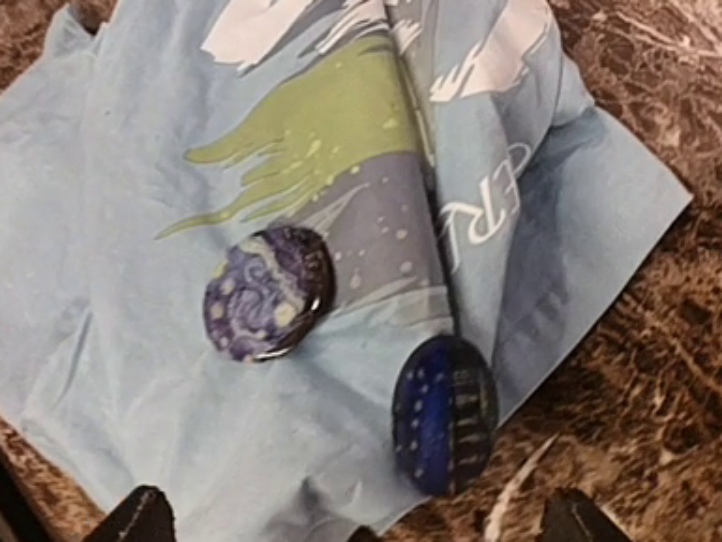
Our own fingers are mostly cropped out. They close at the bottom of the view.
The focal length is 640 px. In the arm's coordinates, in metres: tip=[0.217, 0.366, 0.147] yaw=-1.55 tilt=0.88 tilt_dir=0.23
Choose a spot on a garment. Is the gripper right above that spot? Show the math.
Garment: pixel (319, 59)
Going straight down, the gripper lands at: (418, 499)
Offset right in the image ≈ -0.031 m
Offset up in the image ≈ 0.139 m
Image right, in the arm's axes = (cos(yaw), sin(yaw)) = (cos(-1.55), sin(-1.55)) = (0.021, -1.000)
Image up, in the arm's axes = (-sin(yaw), cos(yaw)) = (1.000, 0.021)
Move = offset right × image right + offset up × image up = -0.031 × (0.021, -1.000) + 0.139 × (1.000, 0.021) = (0.138, 0.034) m
New position = tip + move = (0.217, 0.366) + (0.138, 0.034) = (0.355, 0.400) m
Distance to move = √(0.138² + 0.034²) = 0.142 m
Lined up (within 0.02 m)? 0.142 ≥ 0.02, so no
